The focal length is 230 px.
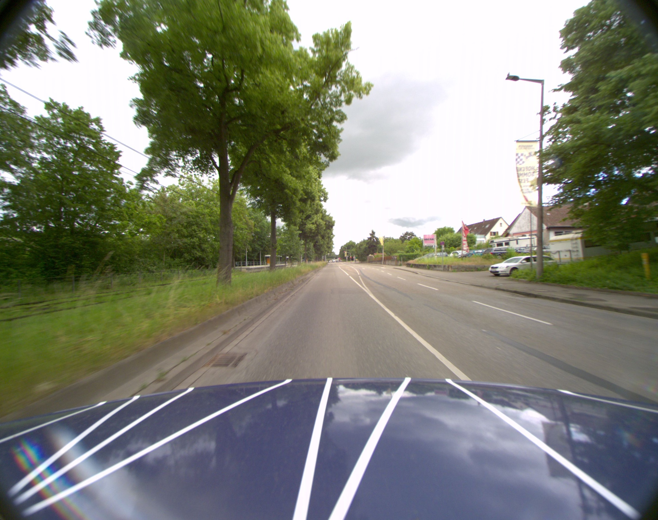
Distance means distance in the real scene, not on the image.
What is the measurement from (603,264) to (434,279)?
8.71 metres

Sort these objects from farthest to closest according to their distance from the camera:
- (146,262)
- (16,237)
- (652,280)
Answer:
(146,262) → (16,237) → (652,280)

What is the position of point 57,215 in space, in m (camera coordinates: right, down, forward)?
(-17.16, -2.96, 14.52)

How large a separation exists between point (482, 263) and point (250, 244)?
49.8 meters

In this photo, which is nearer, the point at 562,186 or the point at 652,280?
the point at 652,280

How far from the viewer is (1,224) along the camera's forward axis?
43.5 feet

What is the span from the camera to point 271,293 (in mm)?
9445

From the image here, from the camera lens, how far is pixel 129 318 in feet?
15.1

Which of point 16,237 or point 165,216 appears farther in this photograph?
point 165,216

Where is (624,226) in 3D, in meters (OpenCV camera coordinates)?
(12.65, -1.54, 9.93)

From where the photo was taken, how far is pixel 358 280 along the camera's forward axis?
57.4ft

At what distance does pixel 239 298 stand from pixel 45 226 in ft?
60.5

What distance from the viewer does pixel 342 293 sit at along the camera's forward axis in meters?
11.2

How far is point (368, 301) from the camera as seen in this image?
906cm

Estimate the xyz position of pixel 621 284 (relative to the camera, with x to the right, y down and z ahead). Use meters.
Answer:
(11.56, 0.85, 9.18)

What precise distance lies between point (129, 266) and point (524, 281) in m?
30.6

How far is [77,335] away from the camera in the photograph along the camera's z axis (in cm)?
374

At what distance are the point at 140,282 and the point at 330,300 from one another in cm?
1931

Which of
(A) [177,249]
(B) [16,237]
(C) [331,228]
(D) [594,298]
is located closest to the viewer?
(D) [594,298]

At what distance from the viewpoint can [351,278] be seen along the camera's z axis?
1972cm

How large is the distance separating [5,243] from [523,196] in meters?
29.9

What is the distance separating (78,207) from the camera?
14238 millimetres

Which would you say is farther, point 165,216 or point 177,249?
point 177,249
